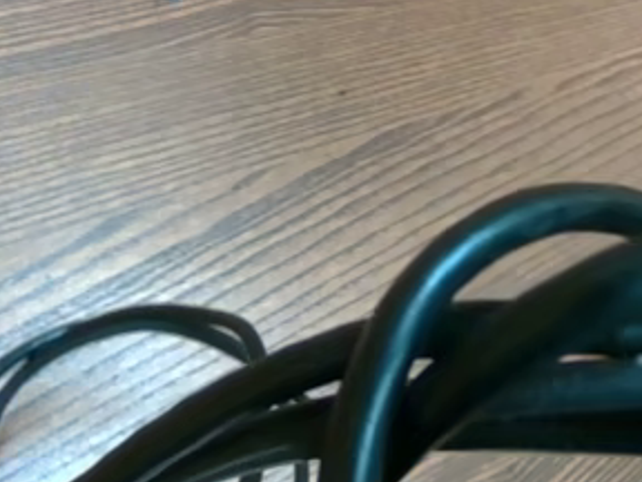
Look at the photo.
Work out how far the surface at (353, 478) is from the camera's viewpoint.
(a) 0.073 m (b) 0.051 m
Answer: a
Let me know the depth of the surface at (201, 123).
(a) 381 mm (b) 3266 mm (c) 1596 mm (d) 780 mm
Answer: a
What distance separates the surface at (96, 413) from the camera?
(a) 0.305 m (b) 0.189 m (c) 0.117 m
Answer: a
